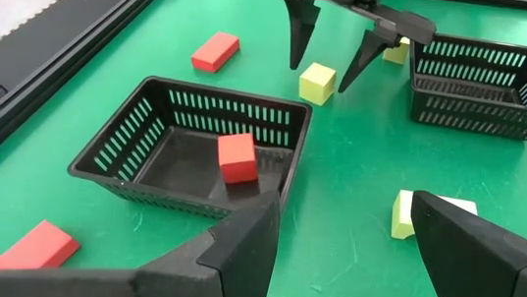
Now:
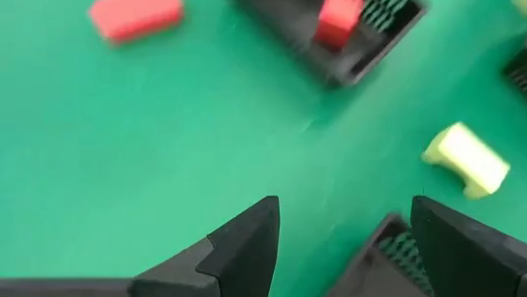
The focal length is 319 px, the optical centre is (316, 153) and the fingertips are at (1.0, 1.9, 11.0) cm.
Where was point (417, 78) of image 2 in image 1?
[343, 164]
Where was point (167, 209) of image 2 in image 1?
out of view
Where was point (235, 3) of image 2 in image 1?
[130, 200]
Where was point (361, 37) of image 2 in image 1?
[272, 158]
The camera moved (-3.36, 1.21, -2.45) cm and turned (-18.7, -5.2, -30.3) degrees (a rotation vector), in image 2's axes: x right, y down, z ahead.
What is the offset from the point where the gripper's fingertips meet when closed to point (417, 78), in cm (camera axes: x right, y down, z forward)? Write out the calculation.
Same point in image 1: (343, 164)
Lens distortion: small
With the camera's turn undone = (343, 164) rotated by (18.7, 5.2, 30.3) degrees = (391, 83)
Parallax in x = 391 − 417 = -26 px
Pixels from centre = 391 − 316 = 75 px
Depth = (focal length × move right − pixels from centre × move ahead) / parallax = (319 × (-3.36) − 75 × (-2.45)) / (-26) = (-1071.84 − (-183.75)) / (-26) = -888.09 / (-26) = 34.2 cm
Right of the camera = (x − centre x) × depth / focal length = (417 − 316) × 34.2 / 319 = 10.8 cm
Down from the camera = (y − centre y) × depth / focal length = (78 − 153) × 34.2 / 319 = -8.0 cm
From the fingertips = (right, down, depth) − fingertips = (10.8, -8.0, 34.2) − (1.0, 1.9, 11.0) = (9.8, -9.9, 23.2) cm
Between the fingers? no
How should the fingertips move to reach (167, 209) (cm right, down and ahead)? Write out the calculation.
Same point in image 1: out of view, so can't triangulate
Estimated depth ≈ 25.3 cm
Right of the camera = (x − centre x) × depth / focal length = (167 − 316) × 25.3 / 319 = -11.8 cm
Down from the camera = (y − centre y) × depth / focal length = (209 − 153) × 25.3 / 319 = 4.4 cm
From the fingertips = (right, down, depth) − fingertips = (-11.8, 4.4, 25.3) − (1.0, 1.9, 11.0) = (-12.8, 2.5, 14.3) cm
Between the fingers? no
